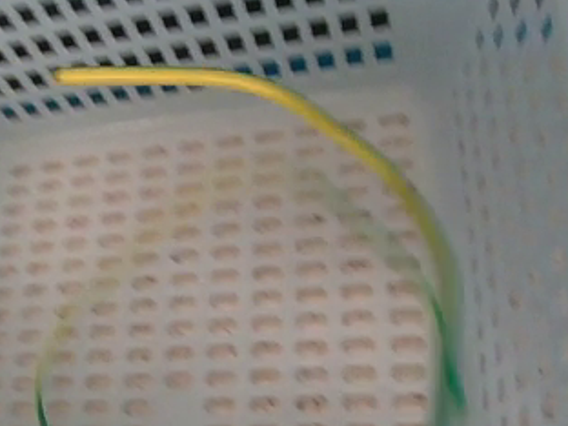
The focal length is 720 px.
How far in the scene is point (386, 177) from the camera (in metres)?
0.259

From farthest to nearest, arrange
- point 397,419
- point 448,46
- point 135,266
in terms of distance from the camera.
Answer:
point 135,266
point 448,46
point 397,419

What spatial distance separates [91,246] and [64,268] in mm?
14

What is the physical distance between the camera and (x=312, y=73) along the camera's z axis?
0.905 ft

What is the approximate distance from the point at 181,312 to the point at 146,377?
27mm

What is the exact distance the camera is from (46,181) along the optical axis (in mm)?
296

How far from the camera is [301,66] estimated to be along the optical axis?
0.899ft

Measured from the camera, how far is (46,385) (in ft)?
0.835

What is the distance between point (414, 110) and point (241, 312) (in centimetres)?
9.7

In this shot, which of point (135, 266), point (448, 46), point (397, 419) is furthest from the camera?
point (135, 266)

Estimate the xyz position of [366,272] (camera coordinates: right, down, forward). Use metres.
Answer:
(0.028, 0.021, 0.249)

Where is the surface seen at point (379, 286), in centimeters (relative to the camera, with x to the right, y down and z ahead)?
(3.2, 2.5, 24.5)

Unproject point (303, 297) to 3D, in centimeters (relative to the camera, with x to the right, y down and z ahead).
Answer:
(0.6, 3.0, 25.2)

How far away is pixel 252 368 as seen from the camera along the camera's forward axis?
24.1 cm

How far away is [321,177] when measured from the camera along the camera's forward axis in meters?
0.268

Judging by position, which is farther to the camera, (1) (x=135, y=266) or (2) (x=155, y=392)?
(1) (x=135, y=266)

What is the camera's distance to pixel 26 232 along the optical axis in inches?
11.29

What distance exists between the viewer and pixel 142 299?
0.262m

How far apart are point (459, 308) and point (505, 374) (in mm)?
42

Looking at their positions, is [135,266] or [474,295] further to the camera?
[135,266]

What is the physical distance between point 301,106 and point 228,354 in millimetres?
97

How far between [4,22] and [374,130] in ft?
0.470
